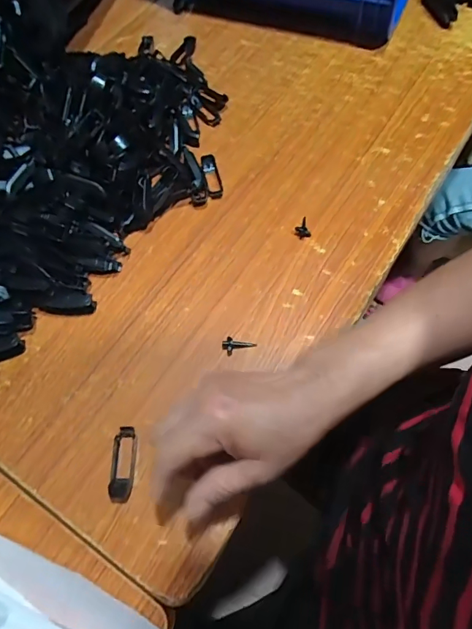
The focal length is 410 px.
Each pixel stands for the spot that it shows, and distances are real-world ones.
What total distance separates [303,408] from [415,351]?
0.313 feet

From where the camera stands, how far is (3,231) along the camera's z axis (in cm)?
41.4

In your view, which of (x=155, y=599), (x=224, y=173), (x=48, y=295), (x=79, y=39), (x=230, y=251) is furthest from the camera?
(x=79, y=39)

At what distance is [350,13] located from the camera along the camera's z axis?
560 mm

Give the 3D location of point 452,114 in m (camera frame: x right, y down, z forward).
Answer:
(0.253, -0.231, 0.498)

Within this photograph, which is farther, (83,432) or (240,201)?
(240,201)

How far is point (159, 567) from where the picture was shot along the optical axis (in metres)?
0.30

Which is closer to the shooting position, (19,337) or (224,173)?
(19,337)

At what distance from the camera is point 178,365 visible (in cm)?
37.7

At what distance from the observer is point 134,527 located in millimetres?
316

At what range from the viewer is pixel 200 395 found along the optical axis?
27.4cm

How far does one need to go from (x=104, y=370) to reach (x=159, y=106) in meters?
0.30

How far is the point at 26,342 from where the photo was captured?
0.40 metres

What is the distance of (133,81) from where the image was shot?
47.8 centimetres

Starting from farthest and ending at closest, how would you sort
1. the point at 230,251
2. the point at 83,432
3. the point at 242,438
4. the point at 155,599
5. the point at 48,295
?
the point at 230,251
the point at 48,295
the point at 83,432
the point at 155,599
the point at 242,438

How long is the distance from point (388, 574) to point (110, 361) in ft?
0.94

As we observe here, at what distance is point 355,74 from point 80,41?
398mm

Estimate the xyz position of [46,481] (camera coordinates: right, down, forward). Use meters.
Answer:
(-0.156, 0.139, 0.335)

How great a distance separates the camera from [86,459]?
342 mm

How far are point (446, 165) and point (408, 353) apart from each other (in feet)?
0.93

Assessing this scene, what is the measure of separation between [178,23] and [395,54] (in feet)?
1.00

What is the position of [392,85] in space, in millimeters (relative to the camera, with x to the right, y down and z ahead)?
(193, -281, 530)
